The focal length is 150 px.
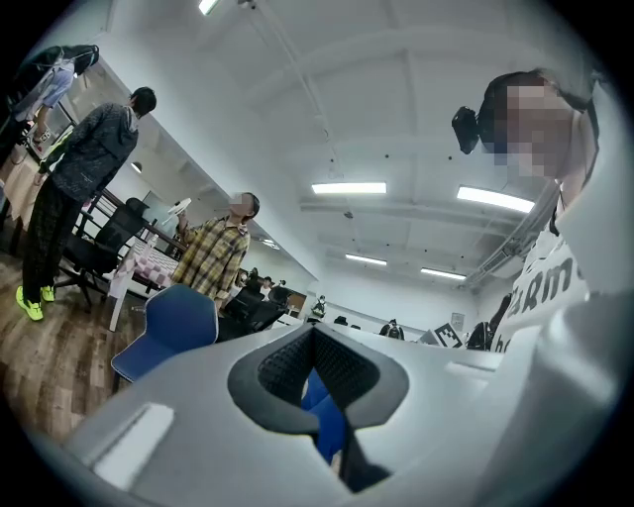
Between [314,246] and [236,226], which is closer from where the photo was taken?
[236,226]

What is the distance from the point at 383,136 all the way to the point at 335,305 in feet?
16.73

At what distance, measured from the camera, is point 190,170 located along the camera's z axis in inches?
179.42

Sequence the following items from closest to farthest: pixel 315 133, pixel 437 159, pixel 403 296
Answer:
pixel 437 159 < pixel 315 133 < pixel 403 296

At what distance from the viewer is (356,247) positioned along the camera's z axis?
16.115 ft

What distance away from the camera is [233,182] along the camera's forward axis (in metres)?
2.45

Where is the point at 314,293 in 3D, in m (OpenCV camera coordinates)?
(0.077, 1.672, 5.702)

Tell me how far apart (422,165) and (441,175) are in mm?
406

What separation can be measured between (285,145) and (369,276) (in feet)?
15.72

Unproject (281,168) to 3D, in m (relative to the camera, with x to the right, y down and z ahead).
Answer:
(-0.761, -2.044, 3.408)

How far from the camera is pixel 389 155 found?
2.20m

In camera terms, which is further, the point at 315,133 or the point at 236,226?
the point at 315,133

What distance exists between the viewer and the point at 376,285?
16.199 feet

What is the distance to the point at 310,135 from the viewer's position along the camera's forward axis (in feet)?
7.96

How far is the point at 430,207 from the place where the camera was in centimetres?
256.1

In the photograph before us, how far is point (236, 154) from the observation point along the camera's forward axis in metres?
2.37

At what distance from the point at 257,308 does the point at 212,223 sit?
89.2 centimetres
